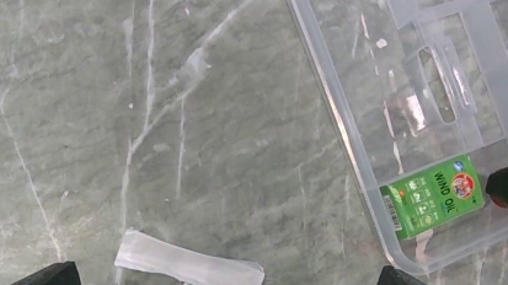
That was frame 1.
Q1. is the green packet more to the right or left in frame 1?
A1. right

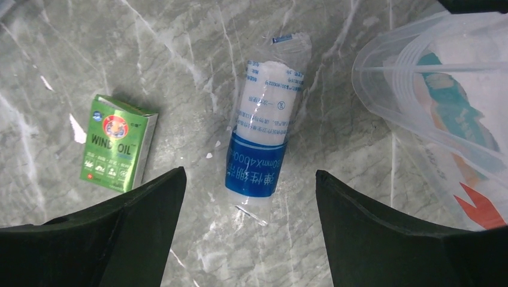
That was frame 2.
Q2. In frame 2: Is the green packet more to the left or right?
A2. left

